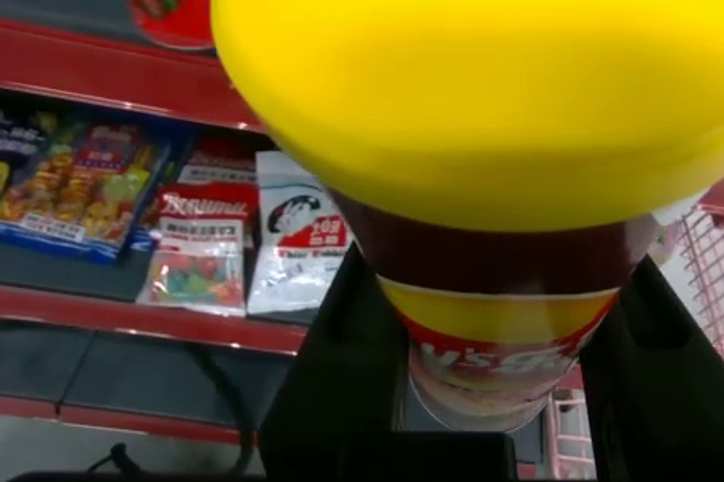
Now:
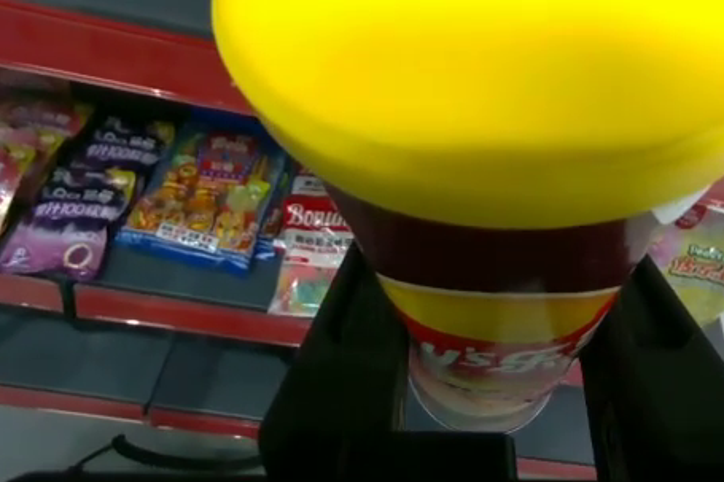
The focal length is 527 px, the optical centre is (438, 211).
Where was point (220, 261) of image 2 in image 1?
[86, 251]
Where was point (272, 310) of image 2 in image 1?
[141, 301]
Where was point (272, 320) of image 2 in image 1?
[143, 311]
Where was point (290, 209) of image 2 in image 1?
[166, 197]
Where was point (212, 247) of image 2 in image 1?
[79, 237]
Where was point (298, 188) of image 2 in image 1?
[183, 177]
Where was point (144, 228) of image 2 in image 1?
[7, 218]
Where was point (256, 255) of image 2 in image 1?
[131, 245]
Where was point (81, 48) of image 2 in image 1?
out of view
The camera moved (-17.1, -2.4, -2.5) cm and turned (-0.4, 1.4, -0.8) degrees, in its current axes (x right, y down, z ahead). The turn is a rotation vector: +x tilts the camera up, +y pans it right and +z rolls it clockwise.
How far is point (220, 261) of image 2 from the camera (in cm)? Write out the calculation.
Same point in image 1: (86, 251)
Lens distortion: small
With the camera's turn undone = (86, 251) rotated by (0.4, -1.4, 0.8) degrees = (67, 243)
Parallax in x = 67 - 220 = -153 px
Pixels from centre = 67 - 438 = -371 px
Depth = (focal length * move right - pixels from centre * move ahead) / parallax = (527 * (-17.1) - (-371) * (-2.5)) / (-153) = (-9011.7 - 927.5) / (-153) = -9939.2 / (-153) = 65.0 cm
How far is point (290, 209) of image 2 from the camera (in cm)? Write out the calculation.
Same point in image 1: (166, 197)
Lens distortion: small
With the camera's turn undone = (166, 197) rotated by (0.4, -1.4, 0.8) degrees = (150, 189)
Parallax in x = 150 - 290 = -140 px
Pixels from centre = 150 - 438 = -288 px
Depth = (focal length * move right - pixels from centre * move ahead) / parallax = (527 * (-17.1) - (-288) * (-2.5)) / (-140) = (-9011.7 - 720) / (-140) = -9731.7 / (-140) = 69.5 cm
